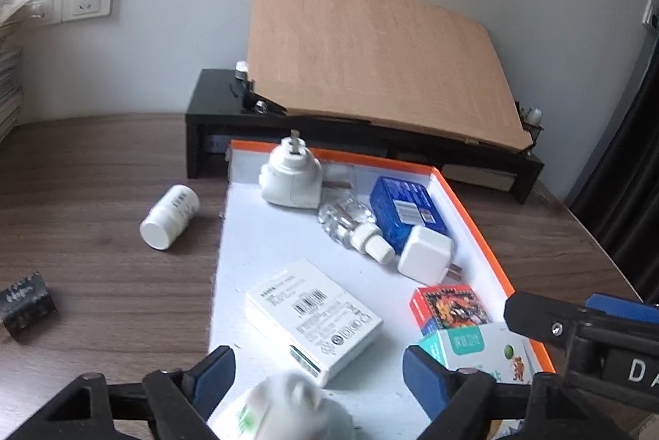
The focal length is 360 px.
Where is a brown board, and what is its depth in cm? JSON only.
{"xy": [336, 48], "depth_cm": 36.8}
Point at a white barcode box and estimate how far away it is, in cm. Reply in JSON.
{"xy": [320, 327], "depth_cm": 22.3}
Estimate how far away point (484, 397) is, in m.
0.083
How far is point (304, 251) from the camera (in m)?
0.310
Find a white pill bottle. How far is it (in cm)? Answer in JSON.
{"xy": [170, 216], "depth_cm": 27.2}
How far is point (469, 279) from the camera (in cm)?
31.0
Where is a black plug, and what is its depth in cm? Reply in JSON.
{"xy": [25, 303], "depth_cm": 19.0}
